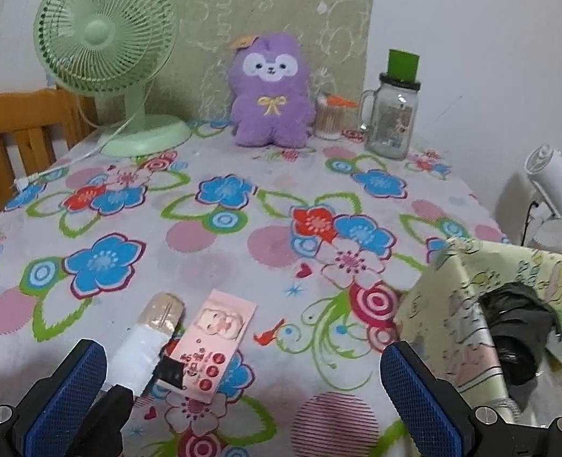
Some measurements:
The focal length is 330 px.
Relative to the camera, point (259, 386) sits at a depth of 0.21 metres.
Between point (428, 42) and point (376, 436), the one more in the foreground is point (376, 436).
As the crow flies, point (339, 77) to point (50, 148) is 0.67 metres.
